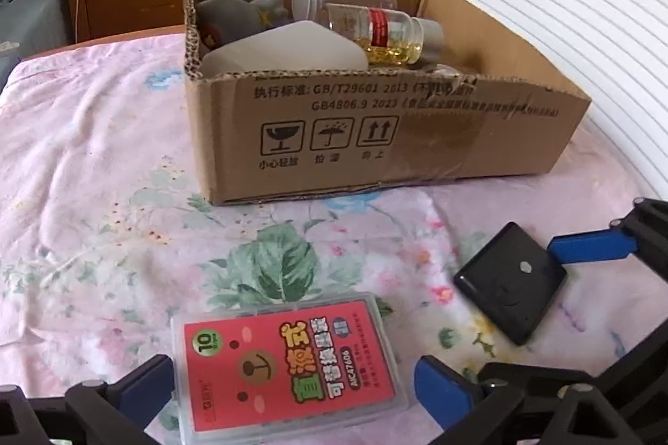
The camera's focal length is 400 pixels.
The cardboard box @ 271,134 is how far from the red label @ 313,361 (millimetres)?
98 millimetres.
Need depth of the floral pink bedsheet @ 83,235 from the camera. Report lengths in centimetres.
18.3 centimetres.
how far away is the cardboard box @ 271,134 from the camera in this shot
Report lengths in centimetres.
17.0 centimetres.
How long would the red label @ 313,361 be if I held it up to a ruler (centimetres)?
7.3 centimetres.
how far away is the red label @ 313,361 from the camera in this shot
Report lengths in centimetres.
14.5 centimetres.
